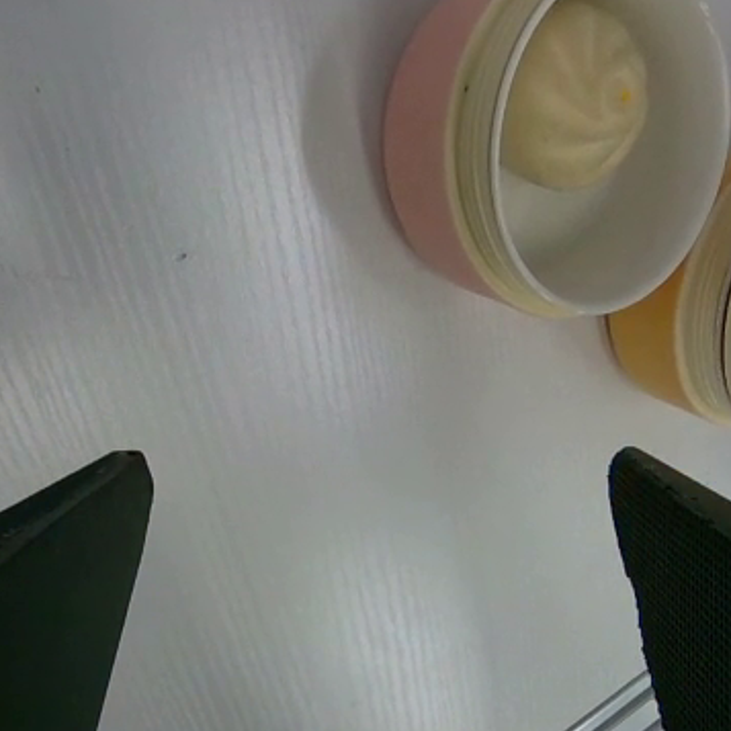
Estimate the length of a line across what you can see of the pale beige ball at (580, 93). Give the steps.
True size ≈ 5.6 cm
Edges: (551, 189), (606, 11)
Apparent size = √((606 − 551)² + (189 − 11)²) = 186 px
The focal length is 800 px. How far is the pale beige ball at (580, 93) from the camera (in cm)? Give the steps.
Distance from the camera = focal length × true size ÷ apparent size = 800 × 5.6 ÷ 186 = 24.1 cm
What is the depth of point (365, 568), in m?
0.310
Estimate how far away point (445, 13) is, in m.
0.241
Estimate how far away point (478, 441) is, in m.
0.324
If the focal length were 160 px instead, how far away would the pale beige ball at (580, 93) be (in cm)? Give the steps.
Distance from the camera = focal length × true size ÷ apparent size = 160 × 5.6 ÷ 186 = 4.8 cm
